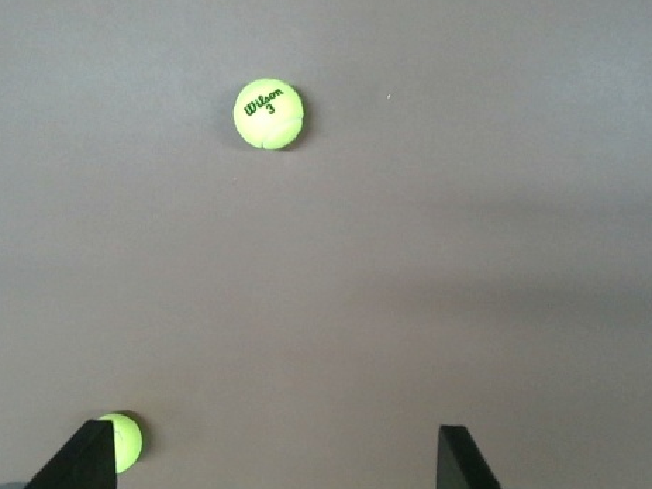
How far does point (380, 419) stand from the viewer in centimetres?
63.9

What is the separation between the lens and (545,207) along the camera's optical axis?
58.1cm

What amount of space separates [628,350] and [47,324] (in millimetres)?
666

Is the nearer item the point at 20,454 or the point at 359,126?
the point at 359,126

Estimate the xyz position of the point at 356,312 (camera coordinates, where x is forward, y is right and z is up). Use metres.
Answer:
(0.613, 0.034, -0.076)

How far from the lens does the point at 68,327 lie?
0.633m

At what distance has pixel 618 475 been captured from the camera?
639 mm

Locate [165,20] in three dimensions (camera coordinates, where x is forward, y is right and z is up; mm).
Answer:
(560, -166, 231)

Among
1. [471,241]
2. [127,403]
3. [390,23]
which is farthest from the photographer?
[127,403]

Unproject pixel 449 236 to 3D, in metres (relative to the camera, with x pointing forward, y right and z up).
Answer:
(0.592, 0.133, 0.009)

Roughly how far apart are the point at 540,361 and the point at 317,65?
1.329 ft

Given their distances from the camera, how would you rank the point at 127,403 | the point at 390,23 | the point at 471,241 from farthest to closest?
the point at 127,403, the point at 471,241, the point at 390,23

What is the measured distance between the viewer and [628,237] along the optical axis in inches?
23.00

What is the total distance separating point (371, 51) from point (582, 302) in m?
0.352

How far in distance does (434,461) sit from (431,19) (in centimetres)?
49.3

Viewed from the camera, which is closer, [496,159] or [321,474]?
[496,159]

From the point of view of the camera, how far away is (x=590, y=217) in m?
0.581

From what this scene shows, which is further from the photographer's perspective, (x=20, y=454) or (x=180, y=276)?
(x=20, y=454)

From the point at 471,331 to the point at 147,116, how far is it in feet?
1.396

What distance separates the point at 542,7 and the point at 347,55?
19.7 cm

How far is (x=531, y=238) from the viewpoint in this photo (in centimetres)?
58.8

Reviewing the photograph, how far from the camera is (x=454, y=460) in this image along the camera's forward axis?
133mm

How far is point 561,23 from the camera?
1.786 feet
